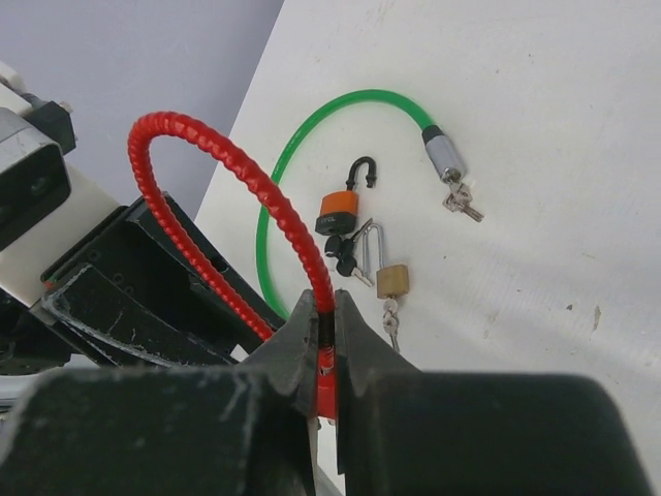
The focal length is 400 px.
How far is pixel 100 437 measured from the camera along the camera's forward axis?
0.031 metres

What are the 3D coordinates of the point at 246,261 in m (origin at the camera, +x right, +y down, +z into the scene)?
(-0.118, 0.015, 0.555)

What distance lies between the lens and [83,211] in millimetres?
179

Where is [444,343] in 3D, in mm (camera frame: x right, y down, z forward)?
(90, 74, 321)

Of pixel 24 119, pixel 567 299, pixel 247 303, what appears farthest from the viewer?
pixel 567 299

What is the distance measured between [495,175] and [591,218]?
81mm

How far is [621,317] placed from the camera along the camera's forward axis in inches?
9.58

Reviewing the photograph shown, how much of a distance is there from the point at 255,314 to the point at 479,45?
0.331 m

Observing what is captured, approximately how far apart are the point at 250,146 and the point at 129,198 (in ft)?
0.825

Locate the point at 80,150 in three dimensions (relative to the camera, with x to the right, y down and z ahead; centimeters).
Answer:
(-40.2, -16.0, 63.4)

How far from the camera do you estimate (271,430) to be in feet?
0.127

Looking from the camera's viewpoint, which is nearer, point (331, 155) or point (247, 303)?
point (247, 303)

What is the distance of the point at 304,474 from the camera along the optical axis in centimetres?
6.8

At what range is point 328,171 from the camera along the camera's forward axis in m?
0.475

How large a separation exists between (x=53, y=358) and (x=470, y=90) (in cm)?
39.2

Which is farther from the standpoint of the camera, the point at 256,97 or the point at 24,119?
the point at 256,97

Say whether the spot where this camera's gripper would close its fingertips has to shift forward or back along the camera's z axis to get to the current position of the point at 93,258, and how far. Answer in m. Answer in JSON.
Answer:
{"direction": "forward", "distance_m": 0.022}

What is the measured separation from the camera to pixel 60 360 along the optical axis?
0.888 ft

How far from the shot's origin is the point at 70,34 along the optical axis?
578 mm

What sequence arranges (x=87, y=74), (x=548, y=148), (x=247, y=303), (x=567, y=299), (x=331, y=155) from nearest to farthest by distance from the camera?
(x=247, y=303), (x=567, y=299), (x=548, y=148), (x=331, y=155), (x=87, y=74)

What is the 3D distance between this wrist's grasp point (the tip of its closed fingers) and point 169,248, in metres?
0.082

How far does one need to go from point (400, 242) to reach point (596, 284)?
0.164m

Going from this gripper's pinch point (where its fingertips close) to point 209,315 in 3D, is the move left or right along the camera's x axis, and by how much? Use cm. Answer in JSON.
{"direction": "left", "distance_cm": 6.2}

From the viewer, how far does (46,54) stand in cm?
57.0

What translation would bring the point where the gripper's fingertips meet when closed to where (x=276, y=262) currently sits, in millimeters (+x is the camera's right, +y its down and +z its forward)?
(-68, -2, 356)

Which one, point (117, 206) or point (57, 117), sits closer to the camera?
point (57, 117)

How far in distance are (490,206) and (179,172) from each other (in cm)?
59.5
